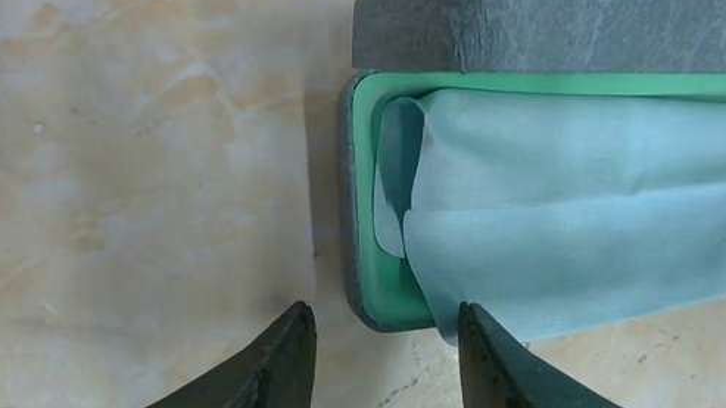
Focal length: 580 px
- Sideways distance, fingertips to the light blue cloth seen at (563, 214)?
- right: 5.0 cm
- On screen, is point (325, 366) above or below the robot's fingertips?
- below
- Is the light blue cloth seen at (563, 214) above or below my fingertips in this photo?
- above
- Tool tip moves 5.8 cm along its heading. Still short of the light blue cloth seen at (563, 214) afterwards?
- nope
